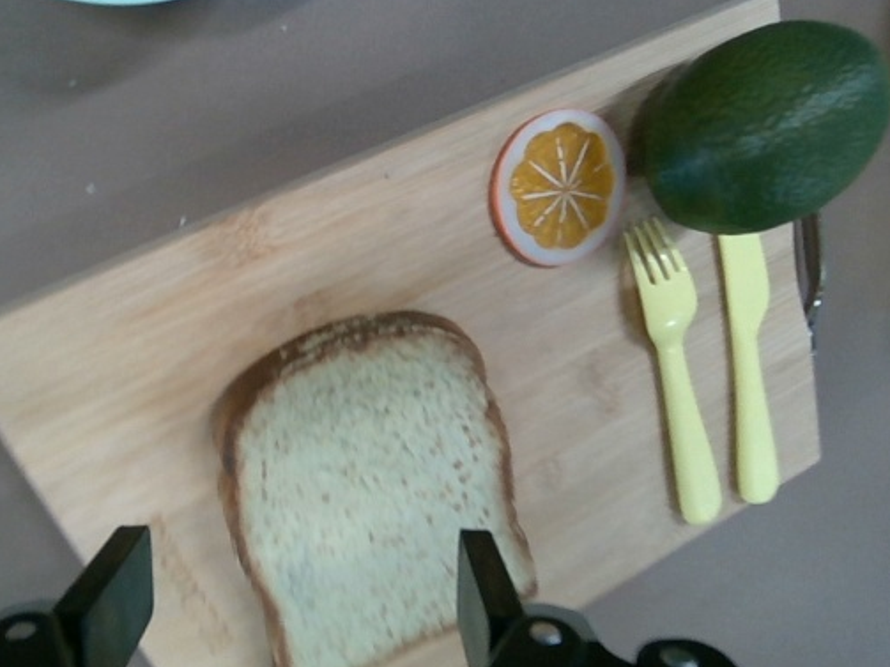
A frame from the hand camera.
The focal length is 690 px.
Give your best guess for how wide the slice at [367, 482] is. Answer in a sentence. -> Measured across, the slice at [367, 482] comes to 10.9 cm.
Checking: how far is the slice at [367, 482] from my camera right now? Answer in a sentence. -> The slice at [367, 482] appears at a camera distance of 25.5 cm.
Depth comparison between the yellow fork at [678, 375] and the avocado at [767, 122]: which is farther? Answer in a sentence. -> Out of the yellow fork at [678, 375] and the avocado at [767, 122], the one further from the camera is the yellow fork.
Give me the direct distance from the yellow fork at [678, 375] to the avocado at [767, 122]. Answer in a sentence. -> The Euclidean distance from the yellow fork at [678, 375] to the avocado at [767, 122] measures 12.2 cm.
